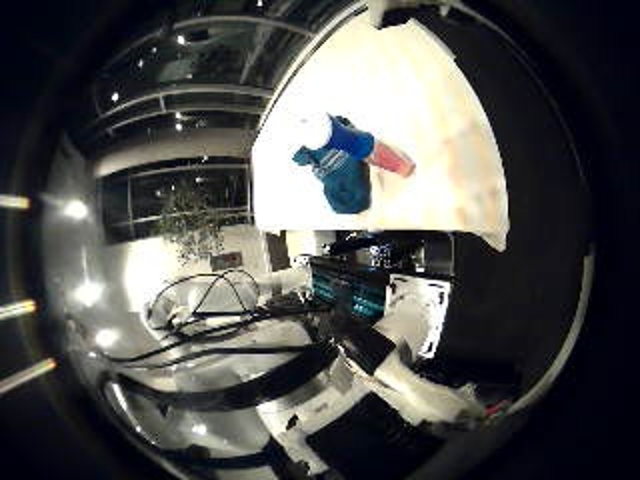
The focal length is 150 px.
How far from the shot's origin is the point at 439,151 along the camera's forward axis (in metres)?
0.25

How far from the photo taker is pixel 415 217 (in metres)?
0.33

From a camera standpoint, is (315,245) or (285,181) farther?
(315,245)

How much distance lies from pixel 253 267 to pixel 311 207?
2506 mm

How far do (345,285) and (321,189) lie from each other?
1.221ft

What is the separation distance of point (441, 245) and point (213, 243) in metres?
2.41

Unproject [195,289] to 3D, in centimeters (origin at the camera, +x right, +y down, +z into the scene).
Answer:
(-36.0, 15.0, 34.0)

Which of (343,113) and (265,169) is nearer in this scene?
(343,113)

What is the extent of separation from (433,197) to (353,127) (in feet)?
1.06

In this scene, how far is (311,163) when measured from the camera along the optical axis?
0.52m

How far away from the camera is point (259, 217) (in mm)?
1338

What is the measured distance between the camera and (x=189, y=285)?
0.35 metres

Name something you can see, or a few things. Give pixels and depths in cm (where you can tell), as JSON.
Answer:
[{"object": "potted plant", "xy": [191, 225], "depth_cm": 161.2}, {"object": "table", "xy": [431, 91]}, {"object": "cloth", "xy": [347, 189], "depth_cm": 42.9}]

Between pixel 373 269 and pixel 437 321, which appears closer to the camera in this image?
pixel 437 321

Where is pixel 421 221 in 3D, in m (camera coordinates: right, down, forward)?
(0.235, -0.037, 0.317)

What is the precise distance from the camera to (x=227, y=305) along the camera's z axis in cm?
35.7

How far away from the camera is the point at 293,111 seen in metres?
0.69

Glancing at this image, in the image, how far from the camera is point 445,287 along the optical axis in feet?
0.76
